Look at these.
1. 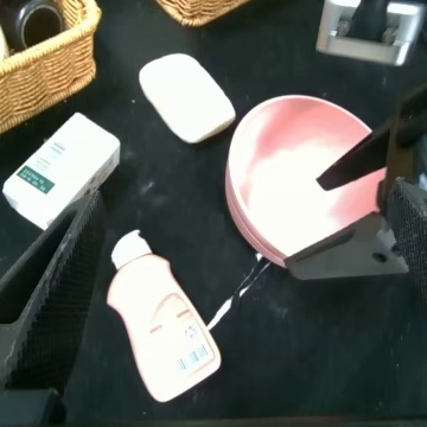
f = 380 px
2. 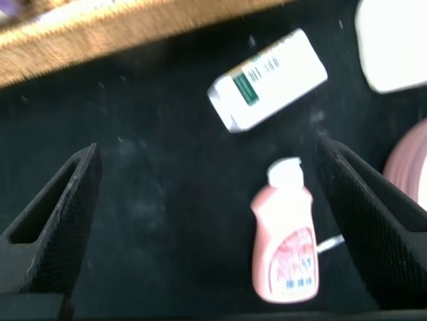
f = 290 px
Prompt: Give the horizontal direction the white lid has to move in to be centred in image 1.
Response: Right

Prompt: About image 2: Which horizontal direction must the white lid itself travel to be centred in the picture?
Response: Left

